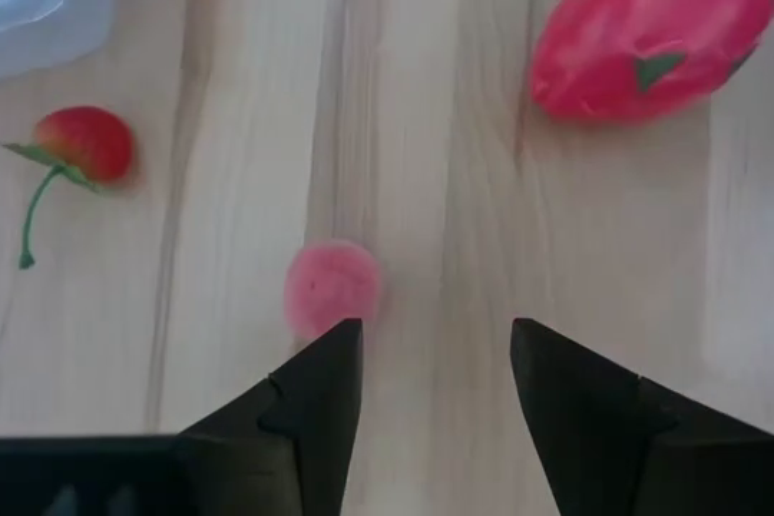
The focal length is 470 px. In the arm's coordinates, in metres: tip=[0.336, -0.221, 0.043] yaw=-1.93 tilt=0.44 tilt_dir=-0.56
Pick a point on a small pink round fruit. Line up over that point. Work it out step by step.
Small pink round fruit: at (333, 285)
Spot straight below the gripper: (417, 329)
Gap right in the image ≈ -0.026 m
Gap up in the image ≈ 0.014 m
Image right, in the arm's axes = (cos(yaw), sin(yaw)) = (cos(-1.93), sin(-1.93)) = (-0.352, -0.936)
Image up, in the arm's axes = (-sin(yaw), cos(yaw)) = (0.936, -0.352)
Move = gap right * image right + gap up * image up = -0.026 * (-0.352, -0.936) + 0.014 * (0.936, -0.352) = (0.022, 0.019) m
Target = tip + move = (0.336, -0.221) + (0.022, 0.019) = (0.358, -0.202) m
Length of the move = sqrt(0.022^2 + 0.019^2) = 0.029 m
Lined up already (within 0.02 m)? 0.029 >= 0.02, so no
